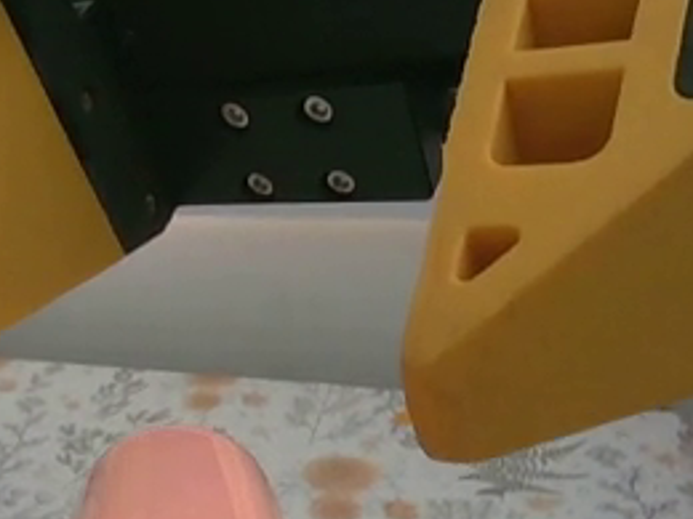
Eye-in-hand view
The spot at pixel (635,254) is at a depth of 10 cm.
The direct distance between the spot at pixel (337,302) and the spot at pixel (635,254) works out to 77 cm.
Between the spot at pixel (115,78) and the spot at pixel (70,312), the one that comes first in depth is the spot at pixel (115,78).
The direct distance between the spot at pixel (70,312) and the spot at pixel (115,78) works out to 76 cm.
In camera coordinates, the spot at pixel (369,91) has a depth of 17 cm.
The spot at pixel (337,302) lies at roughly 87 cm from the camera.
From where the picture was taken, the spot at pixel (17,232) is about 16 cm away.
